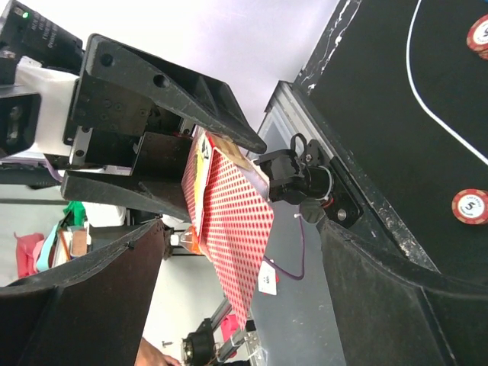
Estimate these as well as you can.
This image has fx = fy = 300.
Identify whether the red-white chip at (470, 202) is left or right of the gripper in the image. Answer in JSON. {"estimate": "right"}
Along the tool's pointing axis, how far past the tip is the red-white chip at (470, 202)? (Unit: inches) Answer in JSON. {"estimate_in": 4.8}
